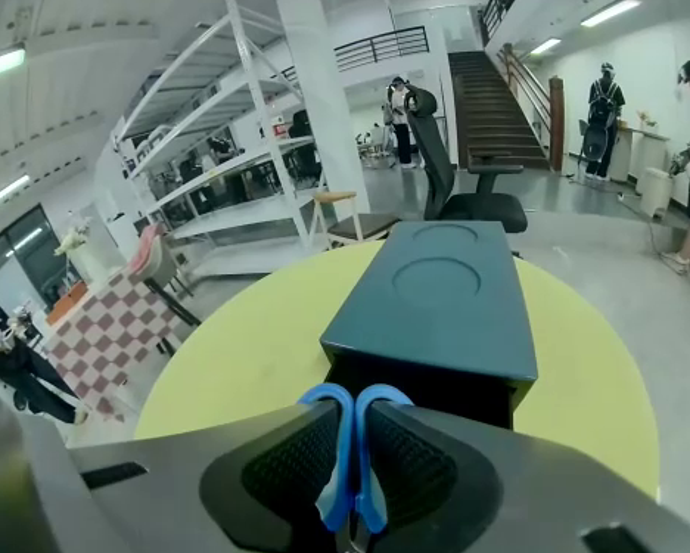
Is the container @ (x=447, y=295) less than 210 mm out from the lens?

Yep.

Work out how far the office chair @ (x=466, y=198) is from the camera's viewpoint. Report lengths in millimetres.

1208 mm.

nearer the camera? the spot at pixel (x=316, y=176) or the spot at pixel (x=425, y=316)

The spot at pixel (x=425, y=316).

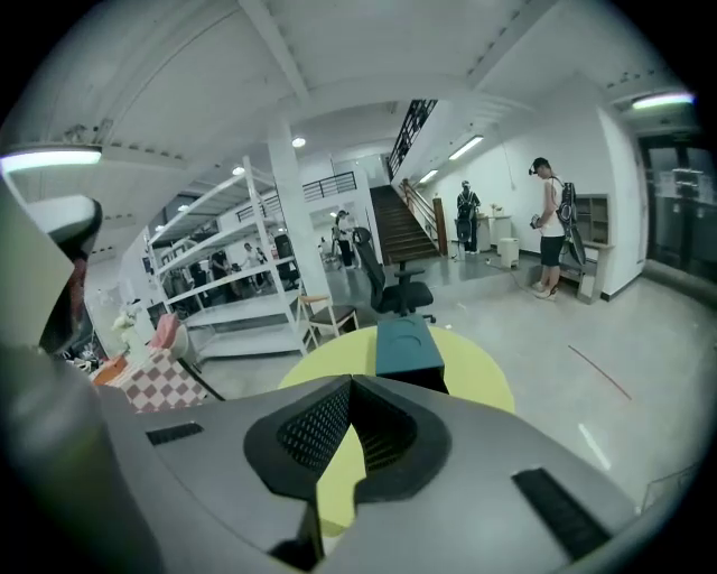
Is the office chair @ (x=392, y=293) less than 2000 mm out from the lens?

Yep.

Work out how far the spot at pixel (x=480, y=184) is from the camera's viewpoint. Report lengths in millimetres.

2838 mm.

nearer the camera? the teal container @ (x=407, y=344) or the spot at pixel (x=478, y=225)

The teal container @ (x=407, y=344).

